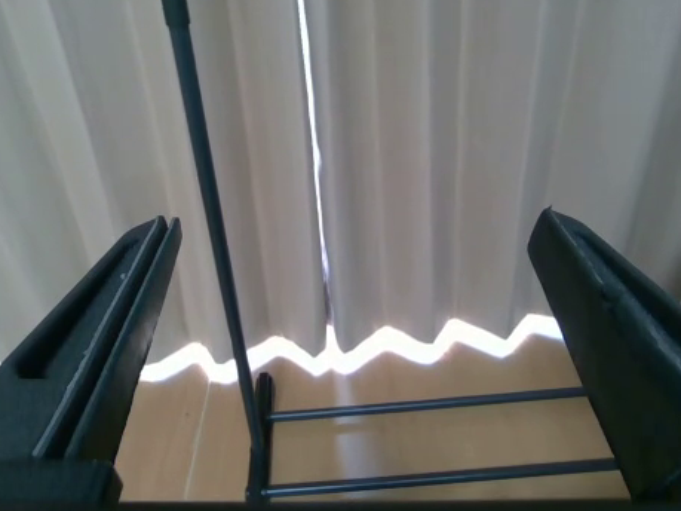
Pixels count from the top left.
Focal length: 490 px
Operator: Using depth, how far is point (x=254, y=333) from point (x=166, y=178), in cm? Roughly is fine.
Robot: roughly 40 cm
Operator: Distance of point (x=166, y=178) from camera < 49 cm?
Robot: No.
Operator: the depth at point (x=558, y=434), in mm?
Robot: That's 910 mm.
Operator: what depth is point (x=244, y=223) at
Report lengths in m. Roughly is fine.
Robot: 0.96 m or so.
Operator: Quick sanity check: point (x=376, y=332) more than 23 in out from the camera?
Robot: Yes.
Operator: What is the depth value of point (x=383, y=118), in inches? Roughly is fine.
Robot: The depth is 34 in.
